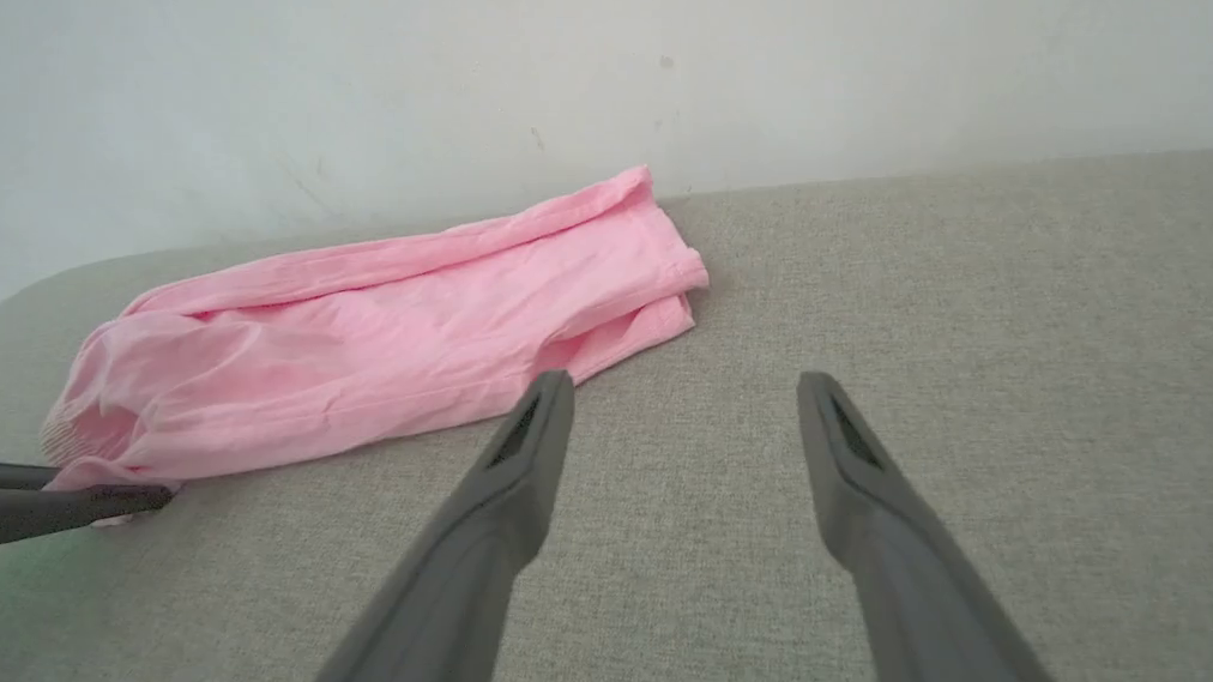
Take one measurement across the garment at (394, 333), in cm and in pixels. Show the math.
True span ≈ 32.9 cm
Edge pixels: (46, 418), (700, 259)
Span in the image = √((700 - 46)² + (418 - 259)²) = 673 px
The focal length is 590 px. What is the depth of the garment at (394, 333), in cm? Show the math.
Depth = focal length · true span / span in the image = 590 · 32.9 / 673 = 28.8 cm
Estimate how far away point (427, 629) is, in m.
0.063
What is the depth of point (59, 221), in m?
0.686
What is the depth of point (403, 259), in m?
0.344
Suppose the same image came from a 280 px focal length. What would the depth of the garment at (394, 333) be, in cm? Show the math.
Depth = focal length · true span / span in the image = 280 · 32.9 / 673 = 13.7 cm
